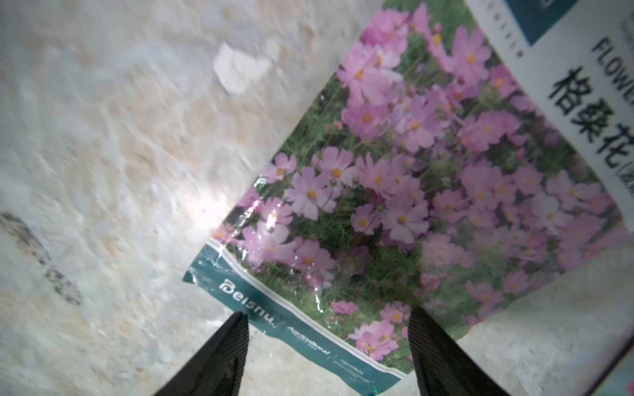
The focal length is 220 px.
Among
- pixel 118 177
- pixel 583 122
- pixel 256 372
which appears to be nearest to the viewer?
pixel 583 122

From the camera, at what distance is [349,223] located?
0.084m

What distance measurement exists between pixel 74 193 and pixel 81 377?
0.392ft

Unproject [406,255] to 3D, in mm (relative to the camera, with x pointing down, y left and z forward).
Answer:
(22, -33, 88)

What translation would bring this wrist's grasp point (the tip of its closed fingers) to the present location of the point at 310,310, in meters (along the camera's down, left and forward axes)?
(-0.005, 0.006, 0.000)

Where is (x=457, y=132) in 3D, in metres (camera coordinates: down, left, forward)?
(-0.019, -0.044, 0.073)

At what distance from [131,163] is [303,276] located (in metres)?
0.081

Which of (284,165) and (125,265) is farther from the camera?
(125,265)

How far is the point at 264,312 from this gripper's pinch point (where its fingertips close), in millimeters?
26

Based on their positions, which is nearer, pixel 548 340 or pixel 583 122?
pixel 583 122

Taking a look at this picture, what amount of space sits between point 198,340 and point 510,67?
6.57 inches

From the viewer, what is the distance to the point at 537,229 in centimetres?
8.1

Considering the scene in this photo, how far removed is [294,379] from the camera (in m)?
0.118

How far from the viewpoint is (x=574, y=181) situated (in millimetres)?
74

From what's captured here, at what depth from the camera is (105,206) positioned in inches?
3.80

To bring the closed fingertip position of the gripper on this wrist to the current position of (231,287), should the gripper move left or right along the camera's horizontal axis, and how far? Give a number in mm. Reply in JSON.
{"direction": "left", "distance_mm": 39}

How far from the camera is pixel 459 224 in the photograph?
82 mm

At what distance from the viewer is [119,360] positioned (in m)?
0.128

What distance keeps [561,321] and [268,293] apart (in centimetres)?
12.5

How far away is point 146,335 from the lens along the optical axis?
11.9 cm

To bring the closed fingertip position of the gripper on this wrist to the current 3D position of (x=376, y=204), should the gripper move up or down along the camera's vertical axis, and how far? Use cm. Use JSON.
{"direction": "up", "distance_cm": 4.8}

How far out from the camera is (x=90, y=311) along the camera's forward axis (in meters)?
0.116

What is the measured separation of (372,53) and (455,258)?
0.075 metres

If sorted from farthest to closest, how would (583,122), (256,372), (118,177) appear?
(256,372) > (118,177) > (583,122)

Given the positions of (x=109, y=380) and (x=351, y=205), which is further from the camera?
(x=109, y=380)

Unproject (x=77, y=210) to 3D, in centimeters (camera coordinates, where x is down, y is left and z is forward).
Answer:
(0.6, 10.9, 9.8)

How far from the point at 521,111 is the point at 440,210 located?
0.121ft
